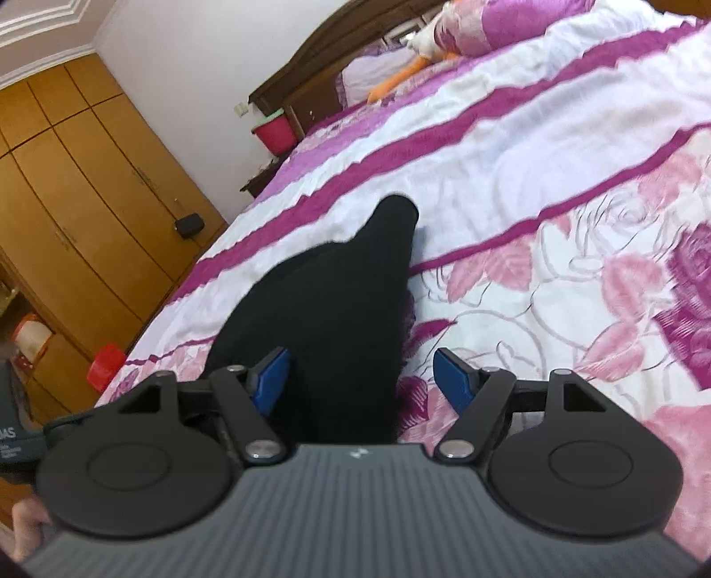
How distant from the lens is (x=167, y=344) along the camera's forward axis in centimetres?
49.4

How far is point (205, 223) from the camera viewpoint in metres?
2.415

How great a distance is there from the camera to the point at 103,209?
166.2 centimetres

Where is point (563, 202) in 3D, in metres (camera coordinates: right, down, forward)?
(0.144, -0.051, 0.199)

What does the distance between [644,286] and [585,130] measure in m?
0.178

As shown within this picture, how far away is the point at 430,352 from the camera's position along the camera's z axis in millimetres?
180

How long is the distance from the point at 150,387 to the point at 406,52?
1821 millimetres

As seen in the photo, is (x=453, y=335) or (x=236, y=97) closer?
(x=453, y=335)

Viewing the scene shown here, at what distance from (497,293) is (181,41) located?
2649mm

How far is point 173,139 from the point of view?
7.259 feet

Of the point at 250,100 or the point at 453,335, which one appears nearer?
the point at 453,335

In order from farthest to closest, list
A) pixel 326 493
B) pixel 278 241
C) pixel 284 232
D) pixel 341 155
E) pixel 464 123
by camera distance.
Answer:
pixel 341 155
pixel 284 232
pixel 278 241
pixel 464 123
pixel 326 493

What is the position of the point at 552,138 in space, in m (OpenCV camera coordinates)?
(0.175, -0.125, 0.247)

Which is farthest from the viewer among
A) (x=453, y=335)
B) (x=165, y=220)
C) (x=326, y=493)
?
(x=165, y=220)

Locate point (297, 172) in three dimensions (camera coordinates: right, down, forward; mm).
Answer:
(-216, -356, 1101)

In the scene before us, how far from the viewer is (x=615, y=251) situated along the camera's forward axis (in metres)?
0.144

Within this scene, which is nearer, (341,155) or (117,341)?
(341,155)

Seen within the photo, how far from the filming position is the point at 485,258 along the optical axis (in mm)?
211

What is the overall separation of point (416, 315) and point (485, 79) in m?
0.515

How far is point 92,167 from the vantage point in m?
1.628

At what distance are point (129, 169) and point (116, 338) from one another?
123.2 centimetres

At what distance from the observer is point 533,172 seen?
23.8 centimetres

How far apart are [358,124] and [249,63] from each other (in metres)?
1.292
